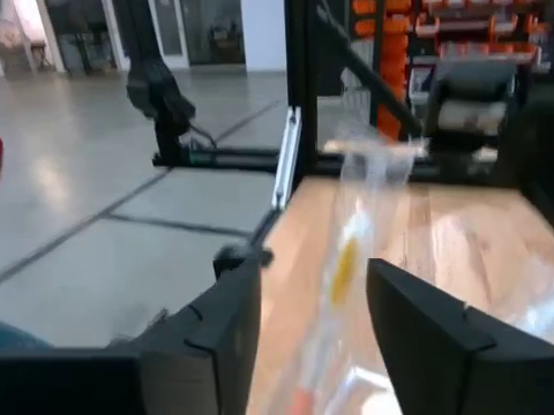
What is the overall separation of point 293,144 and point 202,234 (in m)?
1.635

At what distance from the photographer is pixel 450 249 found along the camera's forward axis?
0.392 metres

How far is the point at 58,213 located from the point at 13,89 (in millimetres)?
3777

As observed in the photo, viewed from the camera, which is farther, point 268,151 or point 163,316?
point 268,151

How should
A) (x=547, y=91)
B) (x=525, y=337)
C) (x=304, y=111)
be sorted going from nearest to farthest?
(x=525, y=337)
(x=547, y=91)
(x=304, y=111)

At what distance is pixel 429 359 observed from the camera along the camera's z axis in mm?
71

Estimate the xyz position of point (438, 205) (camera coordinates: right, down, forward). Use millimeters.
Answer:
(208, -2, 482)

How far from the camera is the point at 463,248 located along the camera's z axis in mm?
393

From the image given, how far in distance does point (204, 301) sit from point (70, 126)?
192.33 inches

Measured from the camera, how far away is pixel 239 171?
0.625 meters

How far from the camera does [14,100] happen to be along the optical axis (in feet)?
16.897

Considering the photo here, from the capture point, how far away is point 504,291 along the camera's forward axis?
332 millimetres

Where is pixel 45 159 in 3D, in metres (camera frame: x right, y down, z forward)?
(-2.110, -0.437, 3.384)

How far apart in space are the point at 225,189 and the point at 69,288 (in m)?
1.191

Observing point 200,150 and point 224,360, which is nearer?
point 224,360

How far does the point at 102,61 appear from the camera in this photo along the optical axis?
523.5 cm

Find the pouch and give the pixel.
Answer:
(351,232)

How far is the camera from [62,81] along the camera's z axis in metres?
5.435
